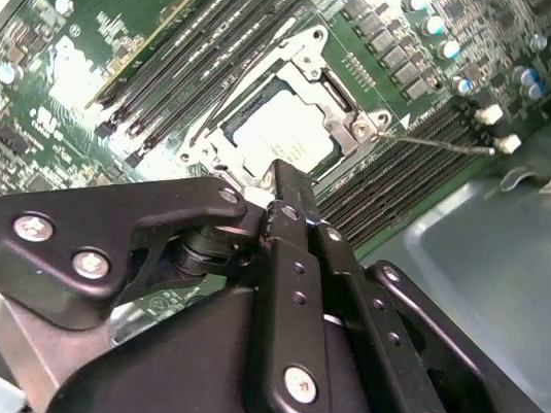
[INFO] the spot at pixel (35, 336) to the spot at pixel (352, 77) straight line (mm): 194
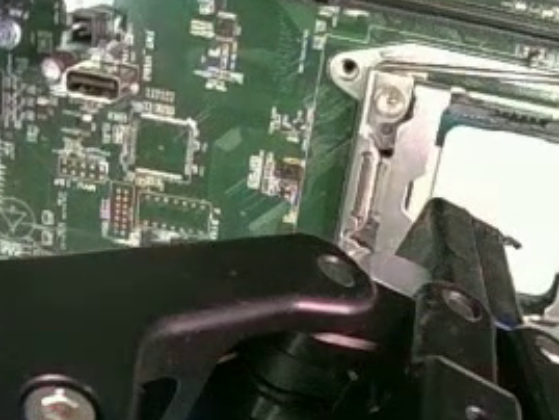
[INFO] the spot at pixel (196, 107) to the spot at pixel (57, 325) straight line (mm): 154
